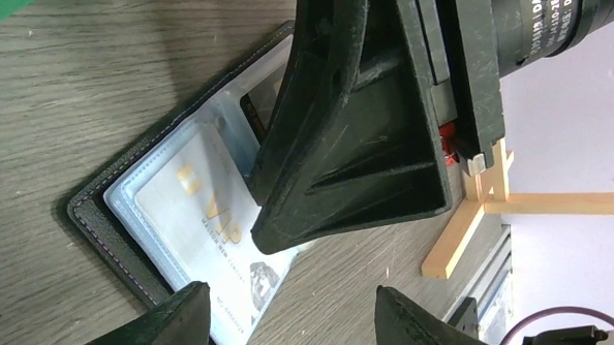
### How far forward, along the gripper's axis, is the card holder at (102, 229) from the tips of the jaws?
0.9 inches in the pointing direction.

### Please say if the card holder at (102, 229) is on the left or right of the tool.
Hmm, left.

